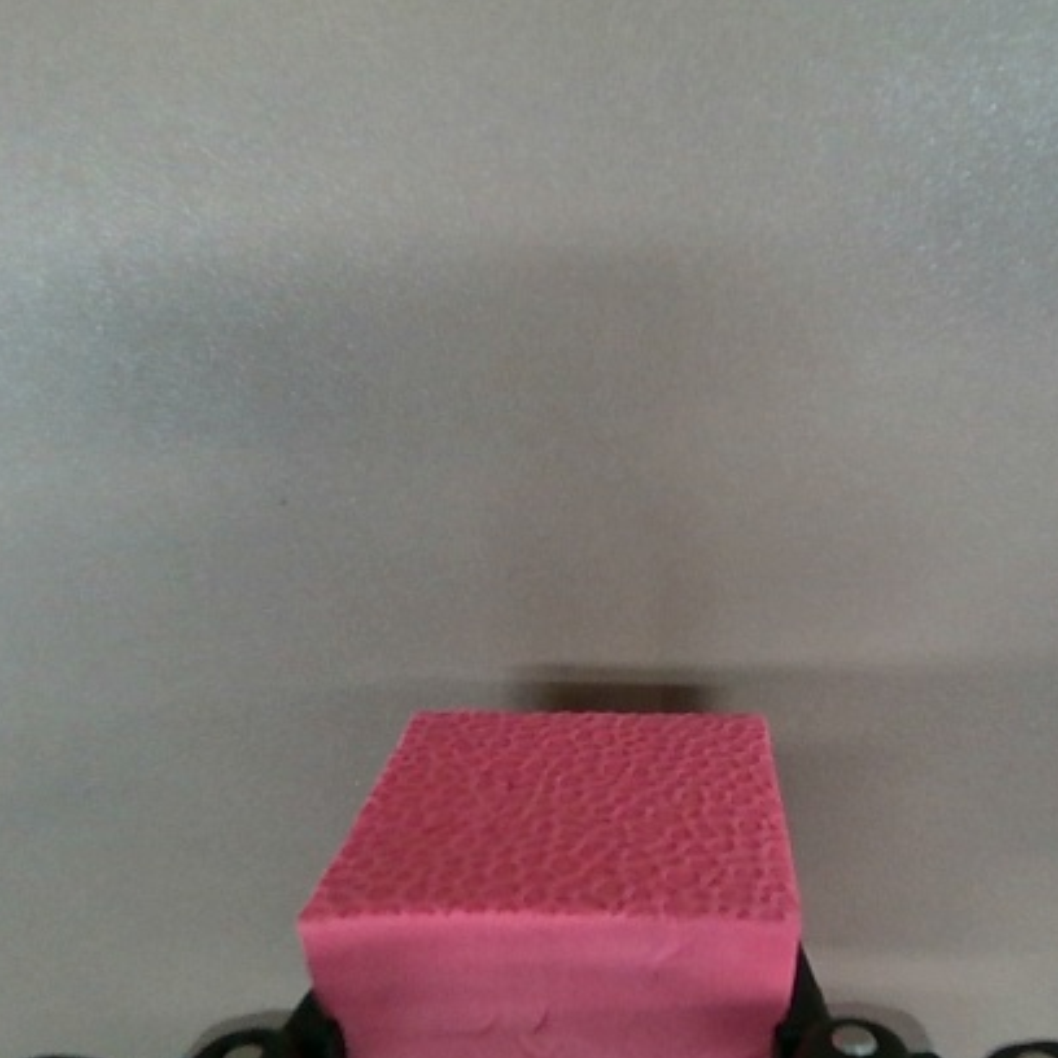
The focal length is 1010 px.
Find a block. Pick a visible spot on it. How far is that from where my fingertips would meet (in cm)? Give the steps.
Where the fingertips would meet: pixel (575, 947), depth ≈ 16.4 cm
Block: pixel (551, 927), depth ≈ 11.5 cm
Forward = object depth − fingertip depth = 11.5 − 16.4 = -4.9 cm
Right of the fingertips ≈ 0.0 cm
Down from the fingertips ≈ -2.0 cm
Distance = √(forward² + right² + down²) = √((-4.9)² + 0.0² + (-2.0)²) = 5.3 cm
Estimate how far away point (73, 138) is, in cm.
16.7
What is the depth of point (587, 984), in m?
0.12
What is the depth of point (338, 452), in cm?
18.0
